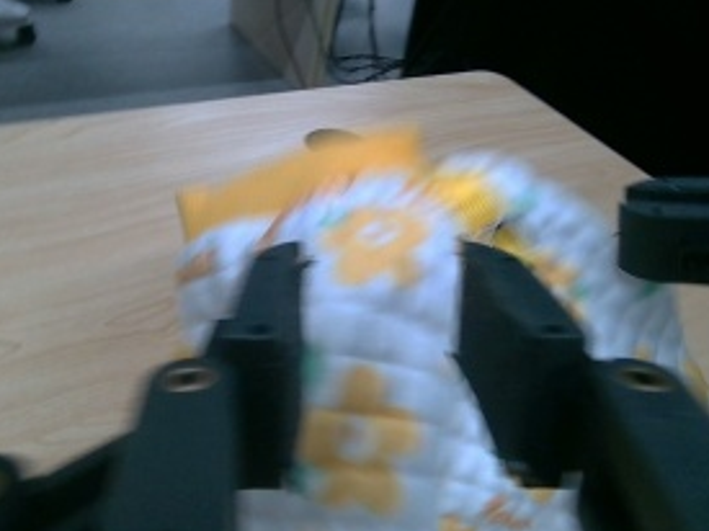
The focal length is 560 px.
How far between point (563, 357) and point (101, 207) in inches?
12.04

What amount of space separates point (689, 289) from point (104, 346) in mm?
359

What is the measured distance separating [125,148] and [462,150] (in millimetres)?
255

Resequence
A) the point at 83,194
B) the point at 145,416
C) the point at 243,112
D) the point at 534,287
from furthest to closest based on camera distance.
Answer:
the point at 243,112 > the point at 83,194 > the point at 534,287 > the point at 145,416

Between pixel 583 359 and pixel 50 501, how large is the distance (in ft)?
0.221

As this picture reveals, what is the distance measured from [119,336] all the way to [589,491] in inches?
9.33

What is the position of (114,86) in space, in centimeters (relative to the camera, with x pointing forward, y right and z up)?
(144.8, -63.9, 47.8)

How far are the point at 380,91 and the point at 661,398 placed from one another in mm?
467

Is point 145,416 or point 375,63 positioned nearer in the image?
point 145,416

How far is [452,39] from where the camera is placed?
1307mm

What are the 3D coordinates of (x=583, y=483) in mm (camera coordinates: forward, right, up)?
(74, 29, -28)

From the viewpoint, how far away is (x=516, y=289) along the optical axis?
8.8 centimetres

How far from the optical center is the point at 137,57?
157.5 centimetres

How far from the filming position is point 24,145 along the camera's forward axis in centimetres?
34.7

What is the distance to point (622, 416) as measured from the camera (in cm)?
6.3

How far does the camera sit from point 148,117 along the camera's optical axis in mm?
398

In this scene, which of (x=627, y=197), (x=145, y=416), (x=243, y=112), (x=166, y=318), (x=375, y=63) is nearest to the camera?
(x=145, y=416)

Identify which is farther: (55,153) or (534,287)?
(55,153)

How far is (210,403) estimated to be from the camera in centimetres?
6.4

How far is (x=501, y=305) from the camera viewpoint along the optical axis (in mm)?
85

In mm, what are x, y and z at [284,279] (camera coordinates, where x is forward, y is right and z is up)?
(92, -12, -2)

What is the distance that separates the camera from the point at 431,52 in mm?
1367

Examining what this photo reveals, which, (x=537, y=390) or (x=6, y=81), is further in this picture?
(x=6, y=81)
